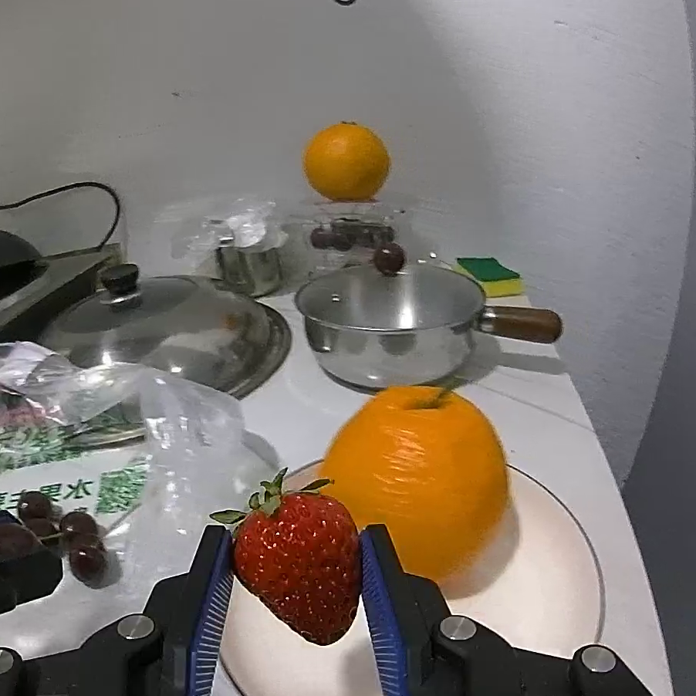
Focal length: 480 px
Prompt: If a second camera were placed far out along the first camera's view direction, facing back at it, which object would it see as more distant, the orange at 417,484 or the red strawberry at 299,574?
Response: the red strawberry

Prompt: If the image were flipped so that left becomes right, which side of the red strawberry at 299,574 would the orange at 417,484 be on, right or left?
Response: left

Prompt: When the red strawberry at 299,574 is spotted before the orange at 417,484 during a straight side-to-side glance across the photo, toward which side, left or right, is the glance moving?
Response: right

